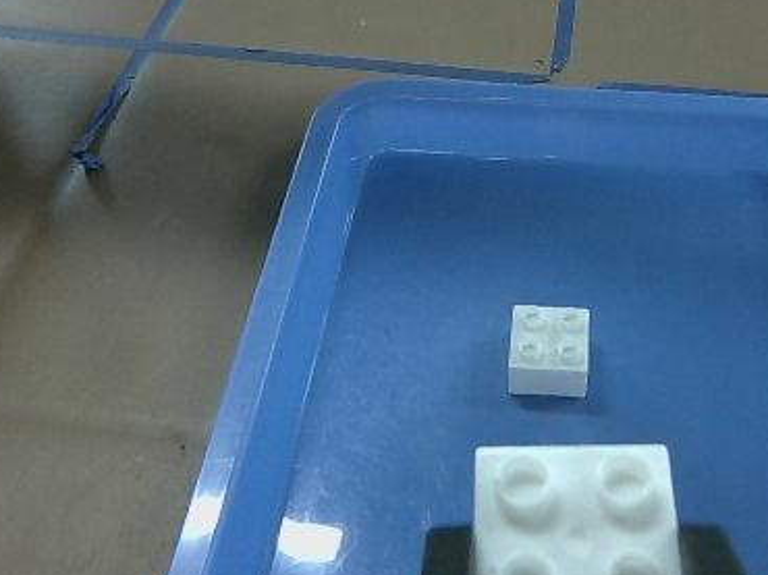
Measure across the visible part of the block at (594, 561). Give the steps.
Physical size ~ 3.1 cm
Opposite edges: (474, 563), (679, 561)
Size in pixels = sqrt((679 - 474)**2 + (563 - 561)**2) = 205 px
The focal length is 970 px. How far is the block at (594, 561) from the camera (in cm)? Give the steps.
Distance = focal length * physical size / size in pixels = 970 * 3.1 / 205 = 14.7 cm
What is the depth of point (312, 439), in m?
0.385
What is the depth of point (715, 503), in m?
0.367
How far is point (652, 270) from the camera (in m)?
0.445
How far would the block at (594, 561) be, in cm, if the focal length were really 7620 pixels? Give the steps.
Distance = focal length * physical size / size in pixels = 7620 * 3.1 / 205 = 115.2 cm
